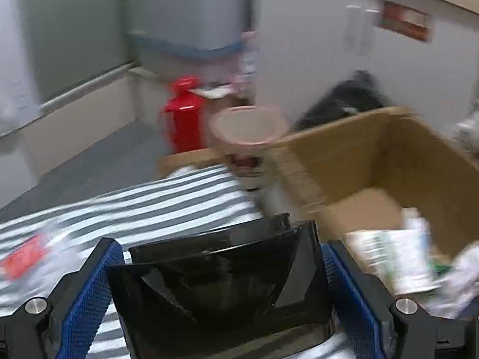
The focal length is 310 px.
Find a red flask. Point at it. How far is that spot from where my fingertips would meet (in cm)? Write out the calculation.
Where the fingertips would meet: at (219, 243), depth ≈ 13.1 cm
Red flask: at (182, 113), depth ≈ 102.4 cm
Ahead = object depth - fingertip depth = 102.4 - 13.1 = 89.3 cm
Right of the fingertips ≈ -12.3 cm
Down from the fingertips ≈ -19.8 cm
Straight-line distance = √(ahead² + right² + down²) = √(89.3² + (-12.3)² + (-19.8)²) = 92.3 cm
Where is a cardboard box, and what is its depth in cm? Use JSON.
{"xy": [348, 174], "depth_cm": 40.4}
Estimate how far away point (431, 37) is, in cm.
61.3
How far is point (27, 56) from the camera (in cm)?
94.0
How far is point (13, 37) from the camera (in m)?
0.860
